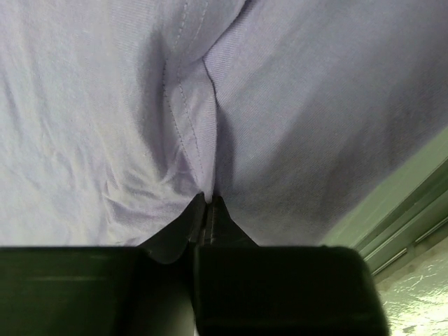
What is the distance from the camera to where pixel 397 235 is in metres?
0.129

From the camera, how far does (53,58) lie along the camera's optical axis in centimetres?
13.6

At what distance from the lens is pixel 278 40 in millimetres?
97

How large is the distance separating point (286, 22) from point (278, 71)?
0.056 ft

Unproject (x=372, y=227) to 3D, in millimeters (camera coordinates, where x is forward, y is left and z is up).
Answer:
(131, -74, -27)

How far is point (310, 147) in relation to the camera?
118mm

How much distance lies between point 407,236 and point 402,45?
0.087 metres

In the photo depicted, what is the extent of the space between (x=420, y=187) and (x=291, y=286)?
113 mm

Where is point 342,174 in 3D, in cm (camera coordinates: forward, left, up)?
(12.0, -5.4, -0.2)

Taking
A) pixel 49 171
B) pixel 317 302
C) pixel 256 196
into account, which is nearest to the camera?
pixel 317 302

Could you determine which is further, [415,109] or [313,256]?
[415,109]

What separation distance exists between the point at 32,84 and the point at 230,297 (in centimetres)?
16.9

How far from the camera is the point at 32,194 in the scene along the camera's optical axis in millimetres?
203

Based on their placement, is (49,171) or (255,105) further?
(49,171)

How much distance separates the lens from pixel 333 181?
0.404ft

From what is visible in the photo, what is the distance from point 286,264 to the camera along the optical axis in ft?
0.106

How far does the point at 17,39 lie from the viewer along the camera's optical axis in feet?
0.448
